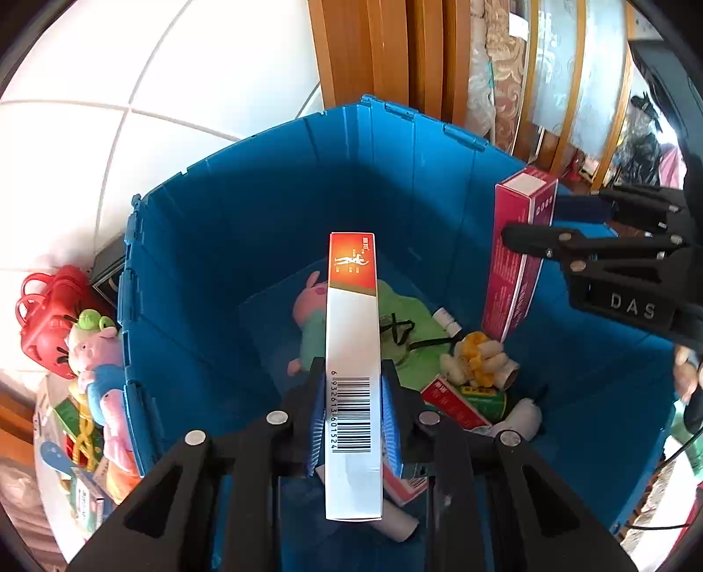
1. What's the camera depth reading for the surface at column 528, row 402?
11.4 in.
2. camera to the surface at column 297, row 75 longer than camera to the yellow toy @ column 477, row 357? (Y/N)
Y.
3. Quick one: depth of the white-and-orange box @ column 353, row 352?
4.4 in.
